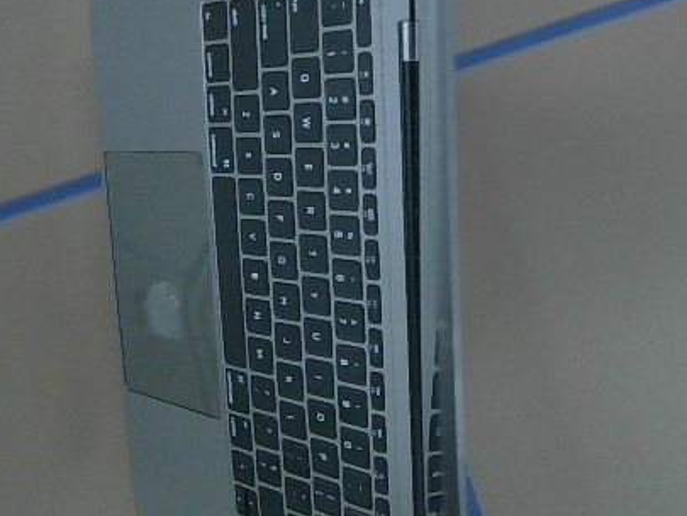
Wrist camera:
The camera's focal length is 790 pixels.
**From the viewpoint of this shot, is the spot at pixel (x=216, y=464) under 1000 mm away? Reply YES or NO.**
YES

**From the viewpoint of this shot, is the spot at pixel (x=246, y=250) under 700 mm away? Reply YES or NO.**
YES

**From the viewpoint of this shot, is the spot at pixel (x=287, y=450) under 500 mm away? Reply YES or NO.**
YES

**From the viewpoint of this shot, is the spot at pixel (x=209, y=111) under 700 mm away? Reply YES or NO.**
YES

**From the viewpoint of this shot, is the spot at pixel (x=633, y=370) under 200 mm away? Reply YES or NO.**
NO

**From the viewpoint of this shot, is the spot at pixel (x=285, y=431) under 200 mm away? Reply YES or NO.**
NO

